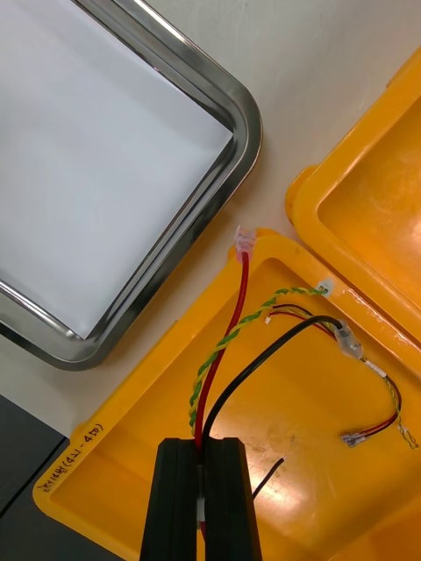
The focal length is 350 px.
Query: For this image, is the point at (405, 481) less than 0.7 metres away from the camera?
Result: Yep.
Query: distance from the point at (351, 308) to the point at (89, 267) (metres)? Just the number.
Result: 0.203
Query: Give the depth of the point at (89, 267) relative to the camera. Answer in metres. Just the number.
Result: 0.288
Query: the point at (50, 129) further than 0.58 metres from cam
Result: Nope.
